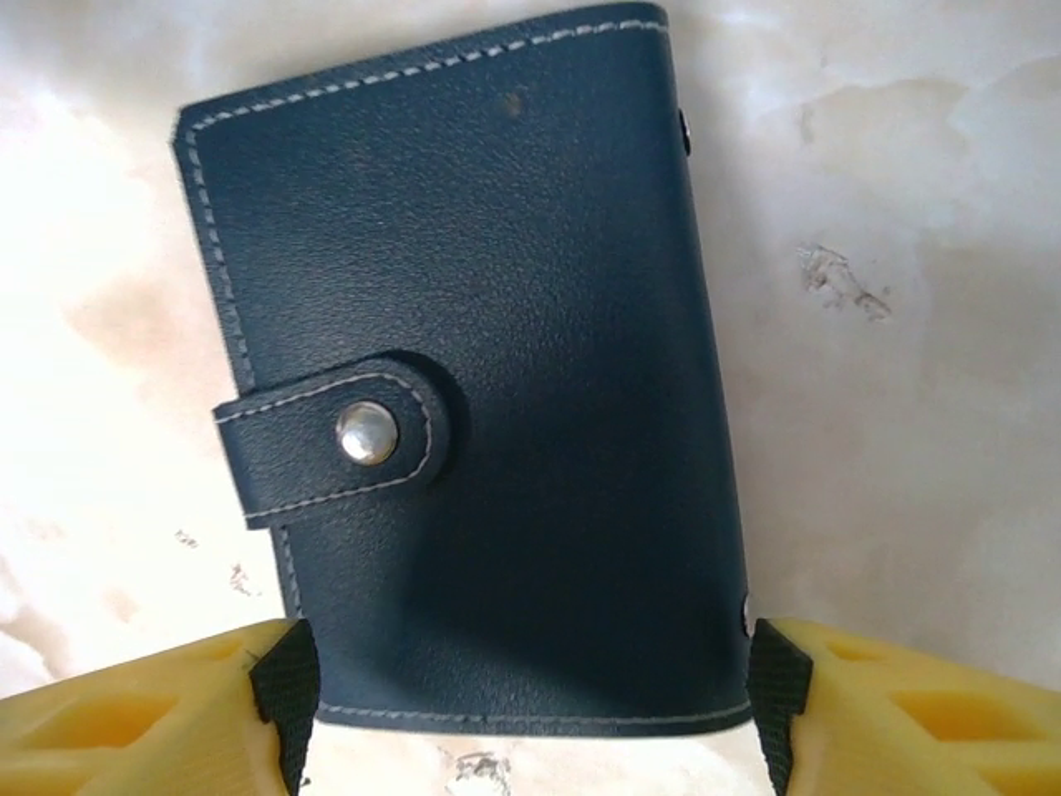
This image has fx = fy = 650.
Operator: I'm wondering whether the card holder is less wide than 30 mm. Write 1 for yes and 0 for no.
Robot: 0
